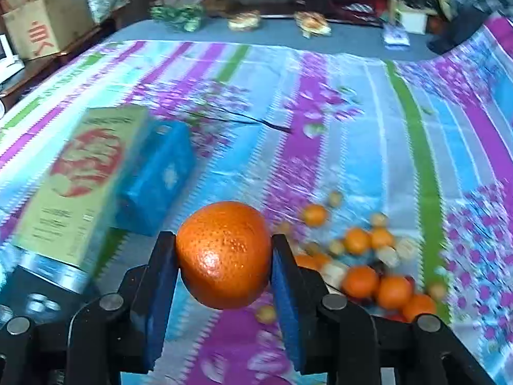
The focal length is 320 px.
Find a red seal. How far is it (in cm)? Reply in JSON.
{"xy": [86, 174], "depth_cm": 38.0}
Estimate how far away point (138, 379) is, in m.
0.280
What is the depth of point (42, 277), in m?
0.295
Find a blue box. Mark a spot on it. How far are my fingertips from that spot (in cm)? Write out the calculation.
Where the fingertips would meet: pixel (225, 249), depth ≈ 12.9 cm
Blue box: pixel (158, 179), depth ≈ 44.0 cm
Ahead = object depth - fingertip depth = 44.0 - 12.9 = 31.1 cm
Right of the fingertips ≈ -9.0 cm
Down from the fingertips ≈ -1.1 cm
Distance = √(ahead² + right² + down²) = √(31.1² + (-9.0)² + (-1.1)²) = 32.4 cm
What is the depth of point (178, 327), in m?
0.330
